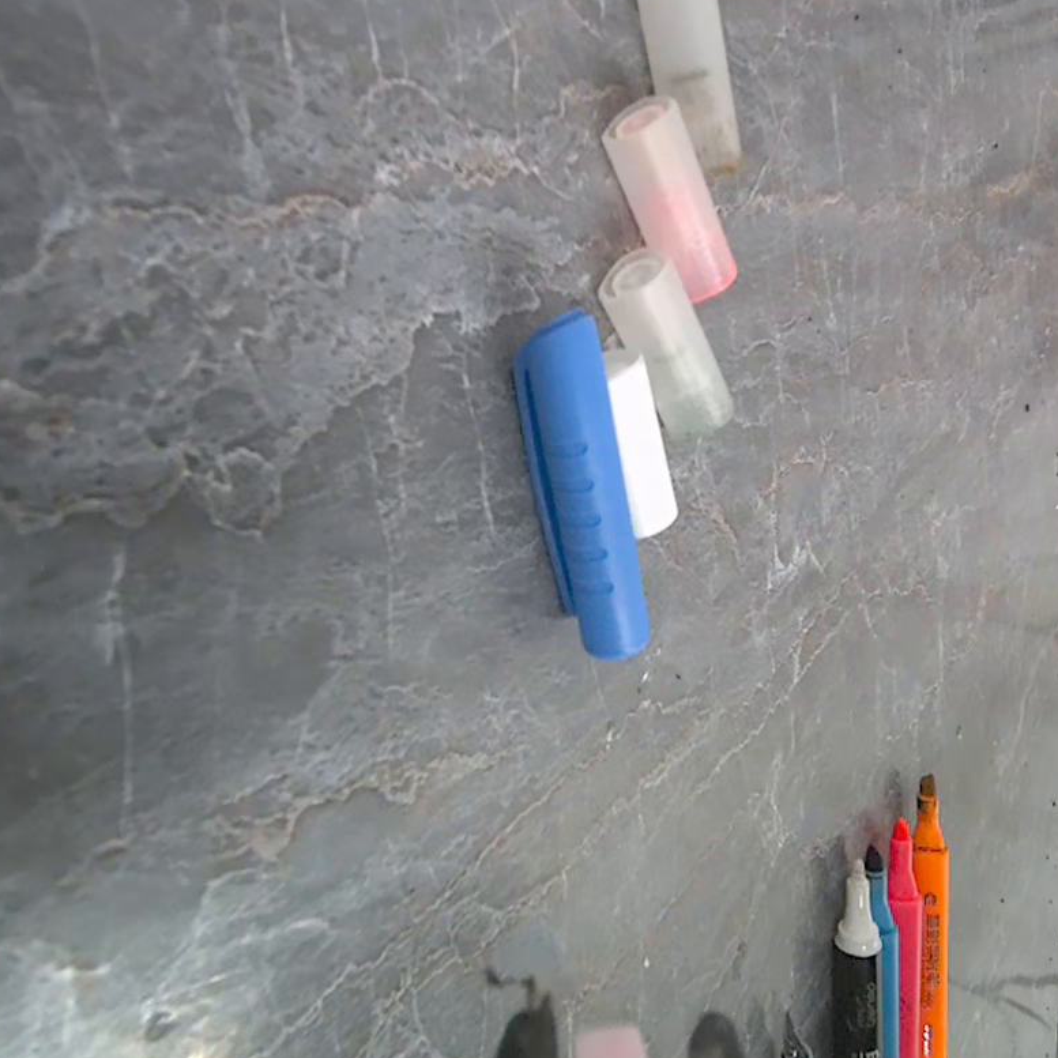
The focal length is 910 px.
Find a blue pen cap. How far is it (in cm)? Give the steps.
Pixel: (563, 392)
Endpoints: (550, 323), (608, 660)
Size in pixels = sqrt((608 - 550)^2 + (660 - 323)^2) = 342 px
Physical size ≈ 5.7 cm
Depth = focal length * physical size / size in pixels = 910 * 5.7 / 342 = 15.2 cm
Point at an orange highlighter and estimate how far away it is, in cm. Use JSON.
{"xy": [926, 819], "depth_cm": 34.1}
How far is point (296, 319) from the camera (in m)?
0.123
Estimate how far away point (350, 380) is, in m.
0.131
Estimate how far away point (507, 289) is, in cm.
15.6
